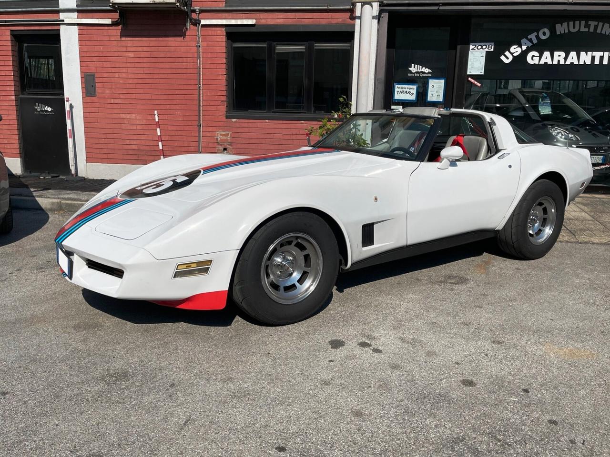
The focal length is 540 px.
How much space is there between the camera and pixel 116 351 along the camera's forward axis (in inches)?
129

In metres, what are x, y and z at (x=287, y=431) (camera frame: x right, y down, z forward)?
(-0.08, 0.95, 2.51)

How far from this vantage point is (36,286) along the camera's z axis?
446cm

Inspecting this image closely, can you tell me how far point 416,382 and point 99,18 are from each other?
9.37 metres

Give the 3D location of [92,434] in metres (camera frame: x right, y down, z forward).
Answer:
(-0.98, 0.95, 2.47)

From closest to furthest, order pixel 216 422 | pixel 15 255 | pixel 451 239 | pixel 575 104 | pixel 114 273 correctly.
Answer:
pixel 216 422, pixel 114 273, pixel 451 239, pixel 15 255, pixel 575 104

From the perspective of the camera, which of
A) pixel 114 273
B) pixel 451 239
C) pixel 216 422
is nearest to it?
pixel 216 422

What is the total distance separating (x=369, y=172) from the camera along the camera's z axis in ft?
13.1

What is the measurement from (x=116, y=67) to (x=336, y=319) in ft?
26.3

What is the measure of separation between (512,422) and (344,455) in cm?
86

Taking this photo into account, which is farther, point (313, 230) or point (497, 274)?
point (497, 274)

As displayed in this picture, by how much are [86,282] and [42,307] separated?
92 cm

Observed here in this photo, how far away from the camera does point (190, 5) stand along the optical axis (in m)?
9.46

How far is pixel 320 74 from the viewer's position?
380 inches

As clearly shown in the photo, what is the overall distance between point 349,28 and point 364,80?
3.00ft

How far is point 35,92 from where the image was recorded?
10539 millimetres

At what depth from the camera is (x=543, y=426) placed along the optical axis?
256cm

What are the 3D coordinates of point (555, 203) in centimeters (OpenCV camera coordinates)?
(247, -24, 531)

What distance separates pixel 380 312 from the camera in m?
3.94

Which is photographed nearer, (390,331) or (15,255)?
(390,331)

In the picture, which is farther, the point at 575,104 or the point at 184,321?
the point at 575,104

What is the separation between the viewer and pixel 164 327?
363 centimetres

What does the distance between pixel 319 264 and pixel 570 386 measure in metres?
1.66
